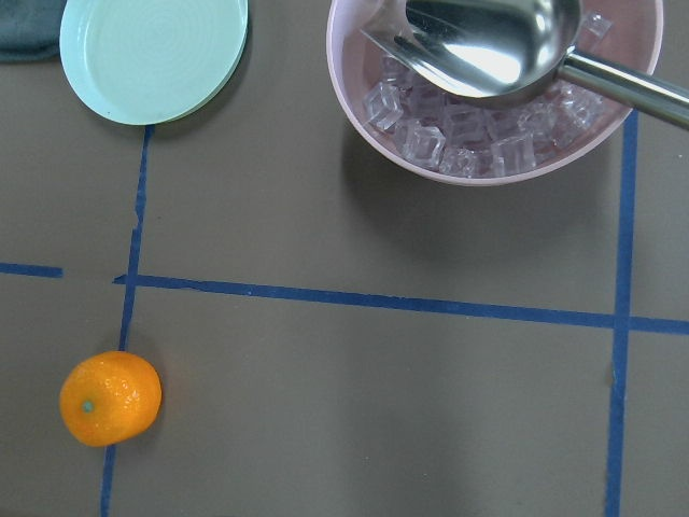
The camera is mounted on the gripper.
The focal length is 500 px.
The surface at <346, 128> is how far from the camera, in m? Round it. Leave out the unit.
0.42
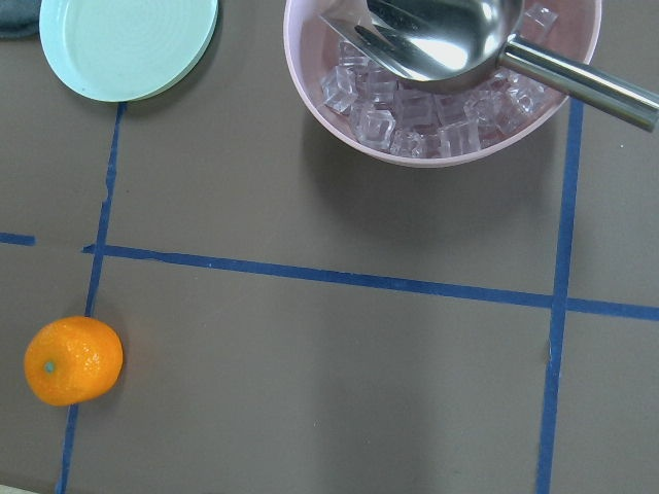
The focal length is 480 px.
The surface at <202, 36> is how far from the camera, in m? Round it. Leave out the unit.
0.44
